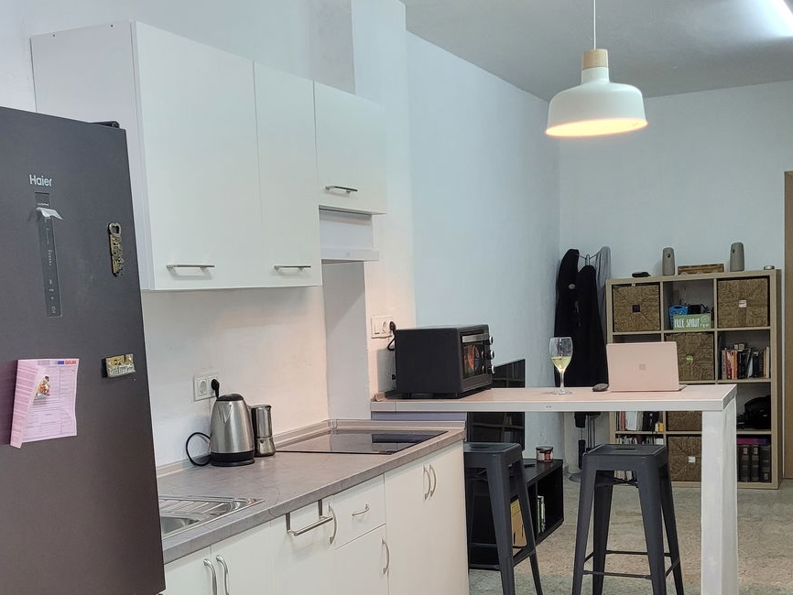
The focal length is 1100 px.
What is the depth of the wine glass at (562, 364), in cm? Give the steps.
Edge pixels: (560, 336), (560, 393)
Physical size ≈ 24.0 cm
Size in pixels = 393 - 336 = 57 px
Distance = focal length * physical size / size in pixels = 1100 * 24.0 / 57 = 463.2 cm
